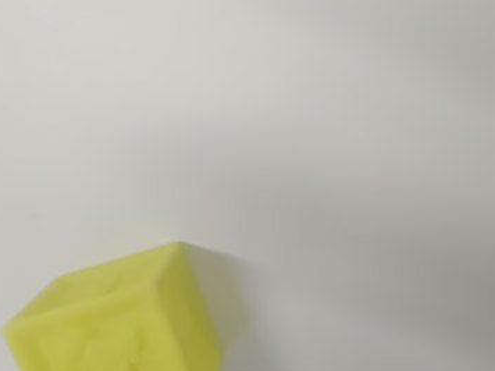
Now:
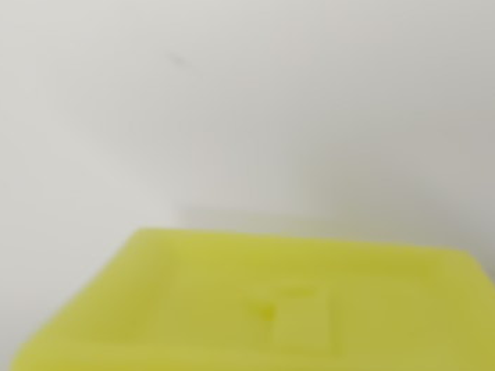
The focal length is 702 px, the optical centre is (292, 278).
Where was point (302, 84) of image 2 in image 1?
[88, 205]
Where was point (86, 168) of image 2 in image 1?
[14, 276]
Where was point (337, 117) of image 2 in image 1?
[110, 213]
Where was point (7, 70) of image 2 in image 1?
out of view
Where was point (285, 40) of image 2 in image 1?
[72, 190]
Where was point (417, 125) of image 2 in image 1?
[147, 203]
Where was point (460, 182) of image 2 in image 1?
[179, 220]
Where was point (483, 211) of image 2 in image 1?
[196, 229]
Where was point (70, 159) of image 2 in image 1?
[6, 275]
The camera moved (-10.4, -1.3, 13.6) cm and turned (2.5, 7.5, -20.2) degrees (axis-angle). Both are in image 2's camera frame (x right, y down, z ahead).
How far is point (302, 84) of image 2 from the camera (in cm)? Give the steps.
In image 1: (88, 205)
Lens distortion: small
Without the rotation = (88, 205) rotated by (-2.5, -7.5, 20.2) degrees = (22, 148)
Parallax in x = 22 - 302 = -280 px
Pixels from centre = 22 - 292 = -270 px
Depth = (focal length · move right - pixels from centre · move ahead) / parallax = (702 · (-10.4) - (-270) · 13.6) / (-280) = (-7300.8 - (-3672)) / (-280) = -3628.8 / (-280) = 13.0 cm
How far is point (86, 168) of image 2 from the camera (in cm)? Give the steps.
In image 1: (14, 276)
Lens distortion: small
Without the rotation = (14, 276) rotated by (-2.5, -7.5, 20.2) degrees = (-82, 188)
Parallax in x = -82 - 86 = -168 px
Pixels from centre = -82 - 292 = -374 px
Depth = (focal length · move right - pixels from centre · move ahead) / parallax = (702 · (-10.4) - (-374) · 13.6) / (-168) = (-7300.8 - (-5086.4)) / (-168) = -2214.4 / (-168) = 13.2 cm
